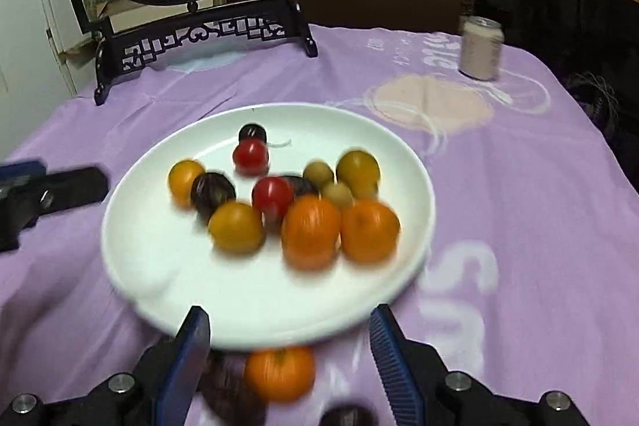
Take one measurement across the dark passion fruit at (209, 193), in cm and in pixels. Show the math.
Real size: about 3.4 cm
Edge pixels: (193, 207), (227, 178)
Size in pixels = sqrt((227 - 193)^2 + (207 - 178)^2) = 45 px
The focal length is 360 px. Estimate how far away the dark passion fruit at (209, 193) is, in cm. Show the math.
Distance from the camera = focal length * real size / size in pixels = 360 * 3.4 / 45 = 27.2 cm
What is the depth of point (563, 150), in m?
0.313
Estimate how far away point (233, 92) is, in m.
0.460
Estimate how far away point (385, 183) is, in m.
0.288
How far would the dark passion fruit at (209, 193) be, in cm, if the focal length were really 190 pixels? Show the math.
Distance from the camera = focal length * real size / size in pixels = 190 * 3.4 / 45 = 14.4 cm
